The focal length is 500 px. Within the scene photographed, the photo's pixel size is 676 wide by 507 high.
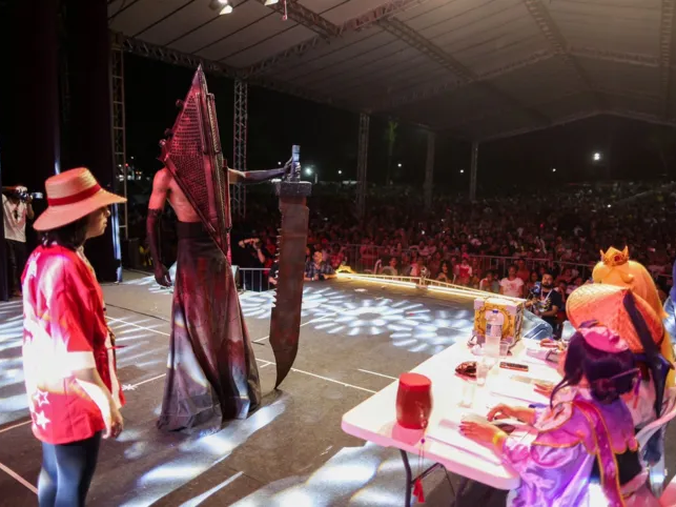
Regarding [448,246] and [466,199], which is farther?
[466,199]

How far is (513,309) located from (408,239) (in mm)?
9281

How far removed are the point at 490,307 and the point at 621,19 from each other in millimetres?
8250

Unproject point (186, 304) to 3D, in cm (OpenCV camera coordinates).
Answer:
(-97, 33, 319)

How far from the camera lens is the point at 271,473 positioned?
105 inches

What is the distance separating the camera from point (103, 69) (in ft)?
25.9

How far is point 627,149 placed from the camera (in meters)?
27.5

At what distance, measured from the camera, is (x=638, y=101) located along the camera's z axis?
49.3 ft

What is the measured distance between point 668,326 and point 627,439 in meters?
3.08

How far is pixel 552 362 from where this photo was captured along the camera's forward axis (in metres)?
2.65

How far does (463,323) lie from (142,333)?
3524mm

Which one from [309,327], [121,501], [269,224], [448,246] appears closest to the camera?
[121,501]

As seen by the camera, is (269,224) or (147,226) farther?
(269,224)

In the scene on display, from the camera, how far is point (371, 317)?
5.96m

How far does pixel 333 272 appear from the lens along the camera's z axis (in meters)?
8.52

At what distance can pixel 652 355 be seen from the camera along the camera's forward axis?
1656 mm

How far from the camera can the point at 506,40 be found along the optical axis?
10589 mm

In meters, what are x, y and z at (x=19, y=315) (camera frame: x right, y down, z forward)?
(-3.73, 0.72, 5.77)

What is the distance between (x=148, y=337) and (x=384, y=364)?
2.43 metres

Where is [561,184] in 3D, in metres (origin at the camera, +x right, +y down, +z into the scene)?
(13.27, -4.08, 29.85)

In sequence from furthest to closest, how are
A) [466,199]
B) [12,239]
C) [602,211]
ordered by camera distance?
[466,199] > [602,211] > [12,239]

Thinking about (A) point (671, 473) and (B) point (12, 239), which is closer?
(A) point (671, 473)

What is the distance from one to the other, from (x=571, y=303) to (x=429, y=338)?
3.39 meters
